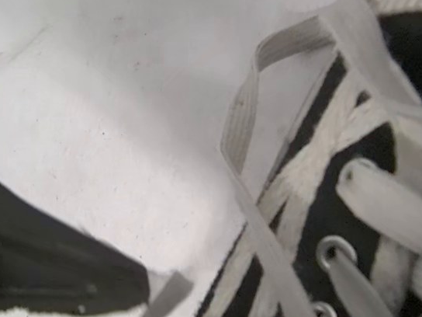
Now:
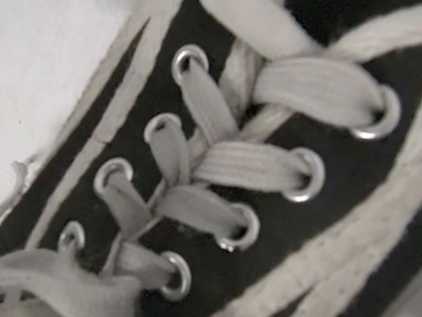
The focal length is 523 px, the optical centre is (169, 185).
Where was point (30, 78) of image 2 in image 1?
[149, 216]
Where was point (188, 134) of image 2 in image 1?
out of view
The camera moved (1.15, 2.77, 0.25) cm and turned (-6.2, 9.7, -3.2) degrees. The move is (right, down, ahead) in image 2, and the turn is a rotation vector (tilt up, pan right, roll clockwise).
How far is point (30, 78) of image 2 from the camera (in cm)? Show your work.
Match in image 1: (149, 216)
Lens distortion: small, but non-square pixels can throw off triangulation
Depth ≈ 21.6 cm
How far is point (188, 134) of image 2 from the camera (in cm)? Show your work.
Match in image 1: out of view, so can't triangulate
Depth ≈ 10.4 cm
